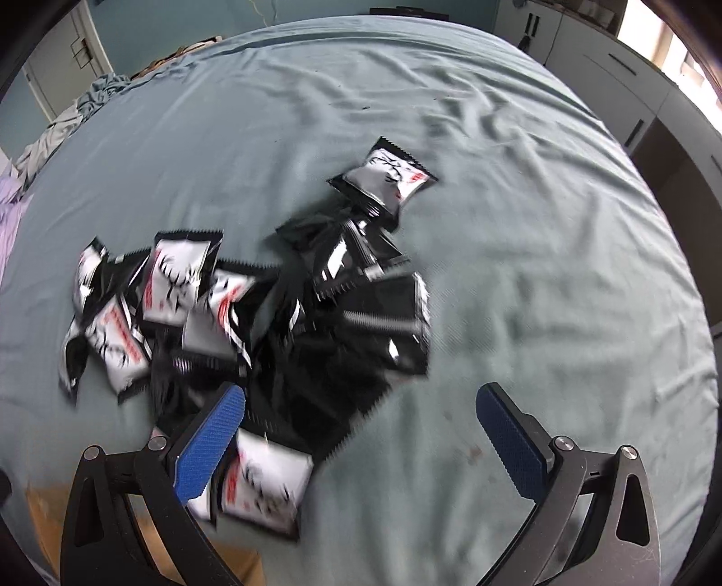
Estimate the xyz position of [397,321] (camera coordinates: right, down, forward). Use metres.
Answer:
(0.019, 0.007, 0.134)

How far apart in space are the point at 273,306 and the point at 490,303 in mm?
128

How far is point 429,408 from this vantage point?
0.138 metres

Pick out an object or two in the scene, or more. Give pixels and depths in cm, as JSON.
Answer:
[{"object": "white packet", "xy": [261, 486], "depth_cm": 11.7}]

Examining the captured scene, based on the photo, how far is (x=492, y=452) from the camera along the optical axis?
0.413 feet

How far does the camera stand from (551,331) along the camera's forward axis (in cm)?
14.5

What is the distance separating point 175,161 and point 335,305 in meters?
0.276

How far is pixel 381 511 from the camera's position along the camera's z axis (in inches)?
4.71

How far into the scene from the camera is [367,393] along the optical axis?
136mm

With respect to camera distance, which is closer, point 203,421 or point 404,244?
point 203,421

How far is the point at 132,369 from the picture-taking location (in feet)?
0.431

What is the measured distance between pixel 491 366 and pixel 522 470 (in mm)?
82

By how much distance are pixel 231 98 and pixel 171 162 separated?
145mm

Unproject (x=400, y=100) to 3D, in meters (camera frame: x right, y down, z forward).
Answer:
(0.046, -0.225, 0.242)

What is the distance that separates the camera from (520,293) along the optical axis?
156 mm

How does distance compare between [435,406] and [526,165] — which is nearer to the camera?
[435,406]

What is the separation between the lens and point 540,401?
0.132m
